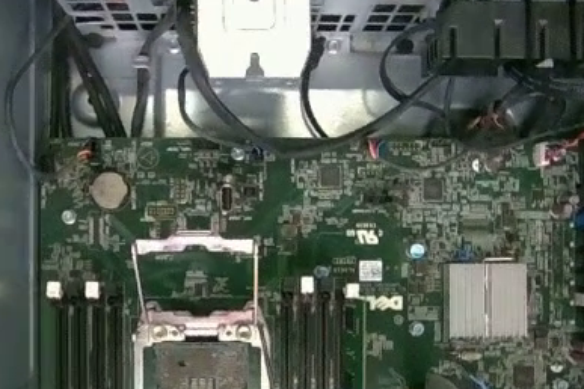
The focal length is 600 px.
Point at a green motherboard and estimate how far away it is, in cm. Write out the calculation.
Pixel: (370, 264)
Edge pixels: (39, 341), (574, 339)
Span in the image = √((574 − 39)² + (341 − 339)²) = 535 px
Real span ≈ 30.1 cm
Distance from the camera = focal length × real span ÷ span in the image = 600 × 30.1 ÷ 535 = 33.8 cm
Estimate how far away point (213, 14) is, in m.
0.255
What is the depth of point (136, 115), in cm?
34.7
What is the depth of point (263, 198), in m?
0.336
